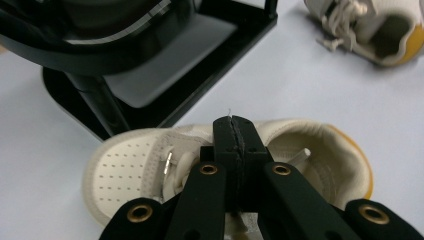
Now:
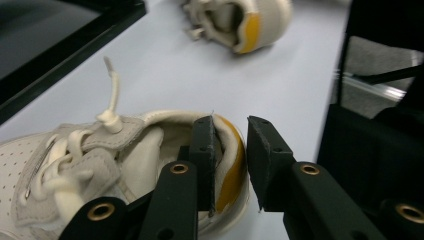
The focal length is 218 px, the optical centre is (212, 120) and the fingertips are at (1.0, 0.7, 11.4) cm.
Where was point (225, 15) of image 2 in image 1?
[373, 27]
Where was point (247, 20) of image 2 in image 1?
[411, 32]
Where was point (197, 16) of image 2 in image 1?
[340, 27]
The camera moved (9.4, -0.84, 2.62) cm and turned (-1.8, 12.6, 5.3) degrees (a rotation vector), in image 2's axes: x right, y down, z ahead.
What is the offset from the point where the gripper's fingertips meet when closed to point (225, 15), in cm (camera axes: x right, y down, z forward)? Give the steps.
Same point in image 1: (373, 27)
Lens distortion: small
Corrected for the turn = (373, 27) rotated by (1.8, -12.6, -5.3) degrees = (302, 19)
Parallax in x = 302 - 225 = 77 px
Pixels from centre = 302 - 212 = 90 px
Depth = (focal length * move right - pixels from centre * move ahead) / parallax = (218 * 9.4 - 90 * 2.62) / 77 = (2049.2 - 235.8) / 77 = 1813.4 / 77 = 23.6 cm
Right of the camera = (x - centre x) * depth / focal length = (225 - 212) * 23.6 / 218 = 1.4 cm
Down from the camera = (y - centre y) * depth / focal length = (15 - 120) * 23.6 / 218 = -11.4 cm
Offset = (right, down, depth) - fingertips = (1.4, -11.4, 23.6) - (1.0, 0.7, 11.4) = (0.4, -12.1, 12.2) cm
Would the fingertips close on that exact spot? no
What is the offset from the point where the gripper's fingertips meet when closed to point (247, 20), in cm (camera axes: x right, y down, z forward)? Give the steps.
Same point in image 1: (411, 32)
Lens distortion: small
Corrected for the turn = (411, 32) rotated by (1.8, -12.6, -5.3) degrees = (331, 24)
Parallax in x = 331 - 247 = 84 px
Pixels from centre = 331 - 212 = 119 px
Depth = (focal length * move right - pixels from centre * move ahead) / parallax = (218 * 9.4 - 119 * 2.62) / 84 = (2049.2 - 311.78) / 84 = 1737.42 / 84 = 20.7 cm
Right of the camera = (x - centre x) * depth / focal length = (247 - 212) * 20.7 / 218 = 3.3 cm
Down from the camera = (y - centre y) * depth / focal length = (20 - 120) * 20.7 / 218 = -9.5 cm
Offset = (right, down, depth) - fingertips = (3.3, -9.5, 20.7) - (1.0, 0.7, 11.4) = (2.3, -10.2, 9.3) cm
Would the fingertips close on that exact spot? no
